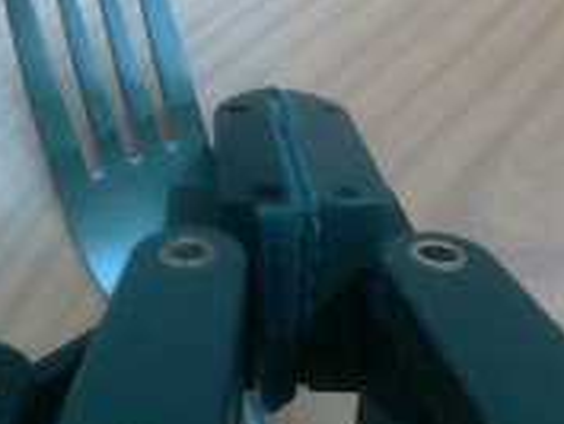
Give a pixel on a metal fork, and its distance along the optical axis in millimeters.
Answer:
(84, 74), 100 millimeters

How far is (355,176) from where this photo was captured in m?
0.085

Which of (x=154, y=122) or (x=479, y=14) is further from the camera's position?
(x=479, y=14)

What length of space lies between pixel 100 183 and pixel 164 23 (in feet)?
0.088

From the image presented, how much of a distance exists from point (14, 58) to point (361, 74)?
55 mm

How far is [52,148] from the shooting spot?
98 mm

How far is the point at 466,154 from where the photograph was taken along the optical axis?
0.122 m

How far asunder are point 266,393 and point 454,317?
3.1cm

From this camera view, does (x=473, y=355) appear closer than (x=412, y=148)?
Yes

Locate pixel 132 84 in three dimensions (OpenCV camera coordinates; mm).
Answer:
(-23, -19, 102)

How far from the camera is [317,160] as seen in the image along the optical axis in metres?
0.088

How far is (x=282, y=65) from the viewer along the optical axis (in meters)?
0.112

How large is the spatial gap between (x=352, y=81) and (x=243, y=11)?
0.84 inches

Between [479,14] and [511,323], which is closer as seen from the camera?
[511,323]

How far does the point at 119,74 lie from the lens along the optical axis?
102 mm

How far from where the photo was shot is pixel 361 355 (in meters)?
0.090

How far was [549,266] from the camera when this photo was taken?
125 mm

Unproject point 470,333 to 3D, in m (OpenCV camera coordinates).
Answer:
(0.018, 0.012, 0.069)
